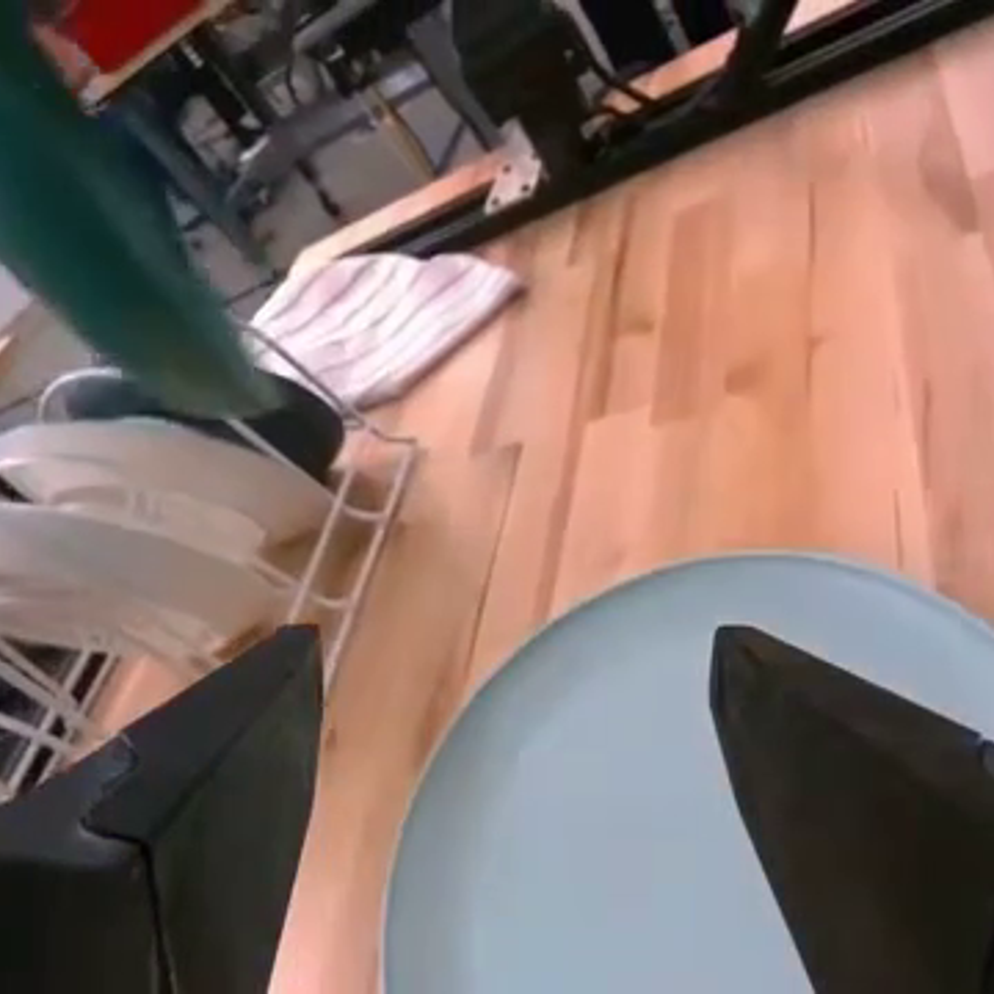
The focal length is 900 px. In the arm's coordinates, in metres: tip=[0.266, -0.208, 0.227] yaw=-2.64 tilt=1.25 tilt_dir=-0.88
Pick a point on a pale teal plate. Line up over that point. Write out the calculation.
Pale teal plate: pixel (575, 884)
Spot straight below the gripper: below the picture
Gap right in the picture ≈ -0.094 m
Gap up in the picture ≈ 0.098 m
Picture right, in the arm's axes = (cos(yaw), sin(yaw)) = (cos(-2.64), sin(-2.64)) = (-0.877, -0.481)
Picture up, in the arm's axes = (-sin(yaw), cos(yaw)) = (0.481, -0.877)
Move = gap right * picture right + gap up * picture up = -0.094 * (-0.877, -0.481) + 0.098 * (0.481, -0.877) = (0.130, -0.041) m
Target = tip + move = (0.266, -0.208) + (0.130, -0.041) = (0.396, -0.249) m
Distance to move = sqrt(0.130^2 + (-0.041)^2) = 0.136 m
Lined up before moving (within 0.02 m)? 0.136 >= 0.02, so no
